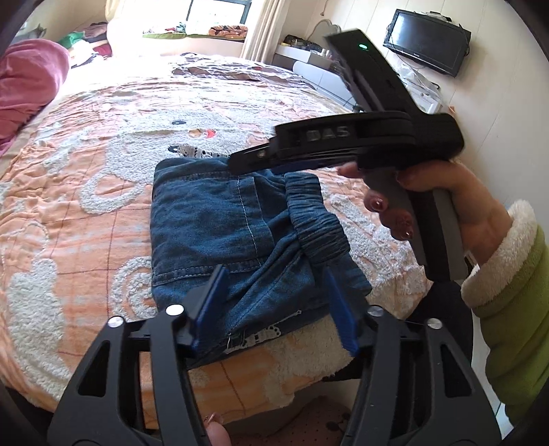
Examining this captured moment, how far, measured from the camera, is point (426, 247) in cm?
12.6

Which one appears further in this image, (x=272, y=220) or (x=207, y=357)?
(x=272, y=220)

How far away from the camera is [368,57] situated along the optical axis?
0.312 ft

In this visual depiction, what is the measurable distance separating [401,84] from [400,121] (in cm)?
3.6

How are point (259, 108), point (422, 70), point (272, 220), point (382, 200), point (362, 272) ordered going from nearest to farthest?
point (382, 200)
point (272, 220)
point (362, 272)
point (259, 108)
point (422, 70)

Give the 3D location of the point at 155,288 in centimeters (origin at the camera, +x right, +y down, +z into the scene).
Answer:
(-7.8, 4.6, 11.8)

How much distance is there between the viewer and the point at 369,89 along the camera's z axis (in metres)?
0.10

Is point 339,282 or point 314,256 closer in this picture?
point 339,282

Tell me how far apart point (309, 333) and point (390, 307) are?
119 millimetres

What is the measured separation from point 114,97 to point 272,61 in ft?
8.83

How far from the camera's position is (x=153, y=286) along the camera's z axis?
120 mm

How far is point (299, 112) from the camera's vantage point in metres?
0.57

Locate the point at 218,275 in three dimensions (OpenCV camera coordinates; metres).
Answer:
(-0.029, 0.030, 0.105)

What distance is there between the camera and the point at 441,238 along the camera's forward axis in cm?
11.7

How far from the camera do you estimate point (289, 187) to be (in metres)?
0.19

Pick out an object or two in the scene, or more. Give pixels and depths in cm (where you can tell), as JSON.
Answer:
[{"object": "white cabinet", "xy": [316, 69], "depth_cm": 172.4}, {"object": "TV", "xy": [425, 41]}, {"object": "elastic waistband", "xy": [316, 223], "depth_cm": 15.6}]

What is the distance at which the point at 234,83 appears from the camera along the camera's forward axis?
2.264 feet

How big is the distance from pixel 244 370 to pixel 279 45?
10.557 ft
